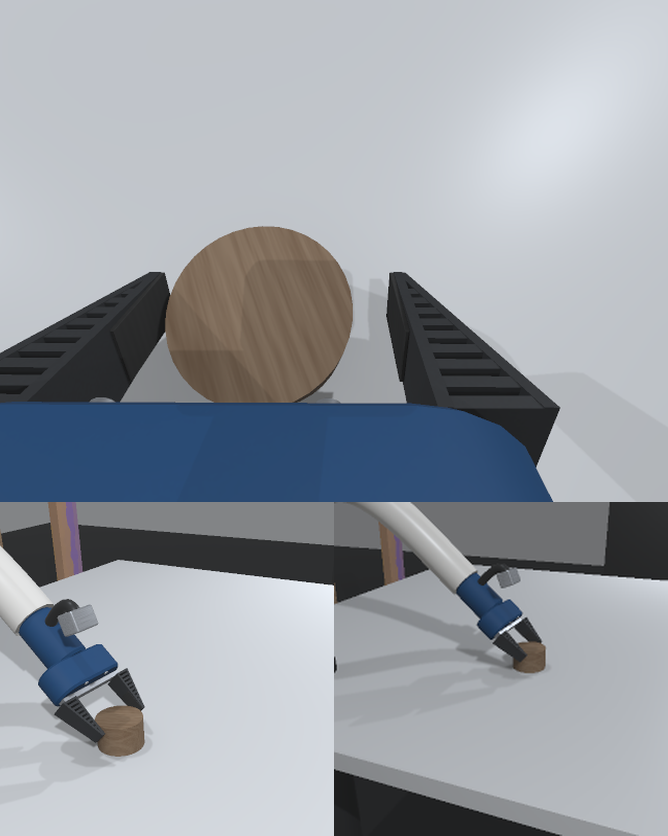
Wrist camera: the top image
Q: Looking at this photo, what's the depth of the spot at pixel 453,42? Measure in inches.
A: 8.0 in
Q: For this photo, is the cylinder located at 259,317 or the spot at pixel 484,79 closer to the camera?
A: The cylinder located at 259,317
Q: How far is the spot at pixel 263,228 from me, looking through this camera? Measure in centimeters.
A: 11.4 cm
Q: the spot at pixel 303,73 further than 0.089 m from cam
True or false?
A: True
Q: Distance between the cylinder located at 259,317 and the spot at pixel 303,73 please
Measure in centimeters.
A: 14.4 cm
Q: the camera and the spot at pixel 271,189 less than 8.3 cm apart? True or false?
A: False
